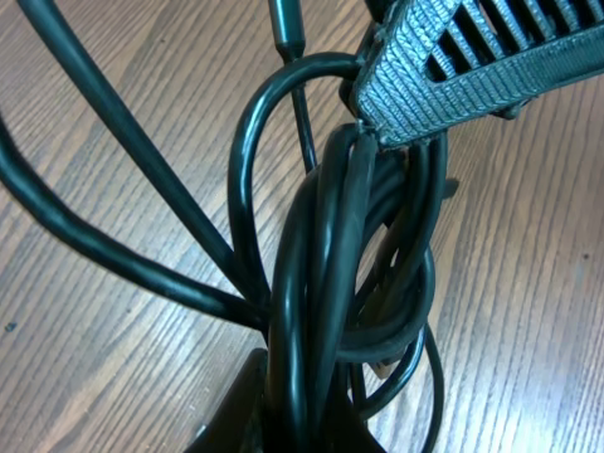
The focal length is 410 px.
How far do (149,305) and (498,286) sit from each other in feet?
0.778

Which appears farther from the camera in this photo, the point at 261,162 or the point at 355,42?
the point at 355,42

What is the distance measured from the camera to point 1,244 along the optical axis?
26.0 centimetres

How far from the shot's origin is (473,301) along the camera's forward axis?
0.282 m

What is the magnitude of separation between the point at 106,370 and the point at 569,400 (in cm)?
29.6

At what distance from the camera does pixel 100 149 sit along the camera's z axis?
28.7 cm

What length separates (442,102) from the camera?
0.087 meters

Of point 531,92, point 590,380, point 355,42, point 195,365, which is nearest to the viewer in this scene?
point 531,92

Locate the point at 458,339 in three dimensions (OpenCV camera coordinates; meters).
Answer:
(0.104, 0.075, 0.273)

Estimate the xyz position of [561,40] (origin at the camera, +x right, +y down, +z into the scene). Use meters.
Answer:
(0.051, -0.037, 0.081)

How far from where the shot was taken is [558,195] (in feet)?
1.032

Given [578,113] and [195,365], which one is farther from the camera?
[578,113]

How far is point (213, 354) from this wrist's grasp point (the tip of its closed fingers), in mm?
173

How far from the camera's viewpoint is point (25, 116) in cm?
28.8

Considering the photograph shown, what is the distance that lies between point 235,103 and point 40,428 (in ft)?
0.805

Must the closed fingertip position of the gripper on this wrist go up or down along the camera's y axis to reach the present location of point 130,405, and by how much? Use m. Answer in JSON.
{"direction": "down", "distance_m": 0.073}

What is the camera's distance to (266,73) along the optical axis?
0.321m

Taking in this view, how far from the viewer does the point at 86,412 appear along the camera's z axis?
236mm

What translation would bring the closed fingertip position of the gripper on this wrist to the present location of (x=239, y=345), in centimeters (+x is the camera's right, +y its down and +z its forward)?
(-3.7, 4.1, 16.2)

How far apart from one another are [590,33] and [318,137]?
0.769 ft

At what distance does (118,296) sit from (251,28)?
9.12 inches

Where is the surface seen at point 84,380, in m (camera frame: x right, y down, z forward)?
(-0.130, 0.092, 0.241)

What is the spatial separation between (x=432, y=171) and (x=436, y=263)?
7.96 inches

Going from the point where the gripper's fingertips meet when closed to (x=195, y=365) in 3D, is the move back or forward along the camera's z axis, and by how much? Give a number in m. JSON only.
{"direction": "forward", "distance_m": 0.155}

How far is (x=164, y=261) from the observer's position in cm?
26.8

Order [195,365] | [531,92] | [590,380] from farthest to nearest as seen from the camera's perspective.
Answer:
[590,380]
[195,365]
[531,92]

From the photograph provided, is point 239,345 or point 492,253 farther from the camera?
point 492,253
